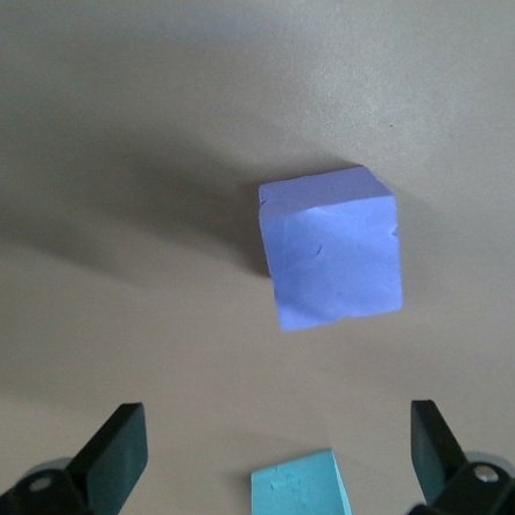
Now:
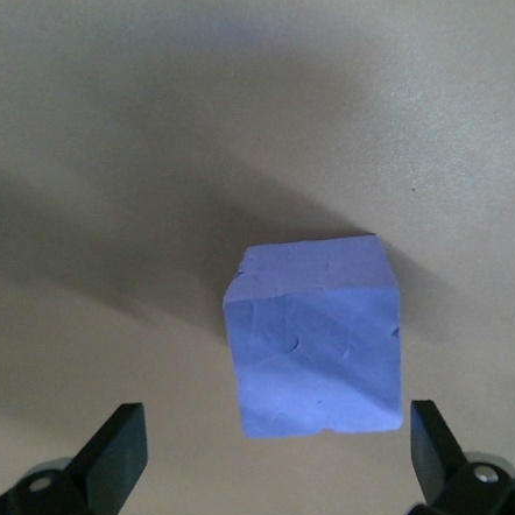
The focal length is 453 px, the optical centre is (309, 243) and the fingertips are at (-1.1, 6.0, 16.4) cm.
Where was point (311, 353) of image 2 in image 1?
[331, 255]
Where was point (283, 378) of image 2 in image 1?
[310, 278]
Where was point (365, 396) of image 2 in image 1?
[374, 286]
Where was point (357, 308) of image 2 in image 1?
[364, 214]
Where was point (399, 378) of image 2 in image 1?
[399, 267]
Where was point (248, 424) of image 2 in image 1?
[284, 320]
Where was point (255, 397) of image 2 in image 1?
[289, 296]
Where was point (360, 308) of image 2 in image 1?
[367, 214]
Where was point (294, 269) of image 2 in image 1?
[307, 194]
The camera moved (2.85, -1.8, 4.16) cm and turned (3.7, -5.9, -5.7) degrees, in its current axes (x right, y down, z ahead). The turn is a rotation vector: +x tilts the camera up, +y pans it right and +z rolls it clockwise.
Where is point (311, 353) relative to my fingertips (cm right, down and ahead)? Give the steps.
In image 1: (331, 255)
Lens distortion: small
Corrected for the turn = (331, 255) rotated by (-3.7, 5.9, 5.7) degrees = (375, 289)
Parallax in x = 375 - 311 = 64 px
Pixels from centre = 375 - 309 = 66 px
Depth = (focal length · move right - pixels from centre · move ahead) / parallax = (453 · 2.85 - 66 · 4.16) / 64 = (1291.05 - 274.56) / 64 = 1016.49 / 64 = 15.9 cm
Right of the camera = (x - centre x) · depth / focal length = (311 - 309) · 15.9 / 453 = 0.1 cm
Down from the camera = (y - centre y) · depth / focal length = (353 - 243) · 15.9 / 453 = 3.9 cm
Offset = (right, down, depth) - fingertips = (0.1, 3.9, 15.9) - (-1.1, 6.0, 16.4) = (1.2, -2.1, -0.5) cm
Would the fingertips close on that exact spot? no
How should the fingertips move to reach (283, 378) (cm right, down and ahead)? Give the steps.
In image 1: (310, 278)
Lens distortion: small
Corrected for the turn = (310, 278) rotated by (-3.7, 5.9, 5.7) degrees = (352, 310)
Parallax in x = 352 - 283 = 69 px
Pixels from centre = 352 - 309 = 43 px
Depth = (focal length · move right - pixels from centre · move ahead) / parallax = (453 · 2.85 - 43 · 4.16) / 69 = (1291.05 - 178.88) / 69 = 1112.17 / 69 = 16.1 cm
Right of the camera = (x - centre x) · depth / focal length = (283 - 309) · 16.1 / 453 = -0.9 cm
Down from the camera = (y - centre y) · depth / focal length = (378 - 243) · 16.1 / 453 = 4.8 cm
Offset = (right, down, depth) - fingertips = (-0.9, 4.8, 16.1) - (-1.1, 6.0, 16.4) = (0.2, -1.2, -0.3) cm
Would the fingertips close on that exact spot? maybe
